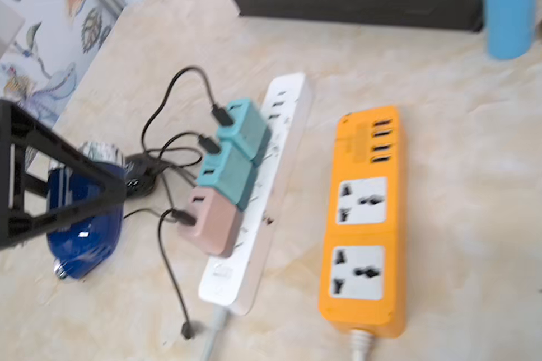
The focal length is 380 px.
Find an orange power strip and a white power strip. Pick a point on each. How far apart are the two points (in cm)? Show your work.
Orange power strip: at (363, 272), depth ≈ 24.7 cm
White power strip: at (232, 275), depth ≈ 30.7 cm
Difference in the image plane ≈ 8.7 cm
Depth difference = 30.7 - 24.7 = 6.0 cm
Distance = √(difference in the image plane² + depth difference²) = √(8.7² + 6.0²) = 10.6 cm
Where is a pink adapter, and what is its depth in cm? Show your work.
Position in the image: (213, 233)
Opposite edges: (186, 212), (237, 230)
Size in the image = √((237 - 186)² + (230 - 212)²) = 54 px
Physical size ≈ 4.5 cm
Depth = focal length × physical size / size in the image = 380 × 4.5 / 54 = 31.7 cm
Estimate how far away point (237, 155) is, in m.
0.318
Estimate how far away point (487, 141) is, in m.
0.274
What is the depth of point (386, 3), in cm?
35.8
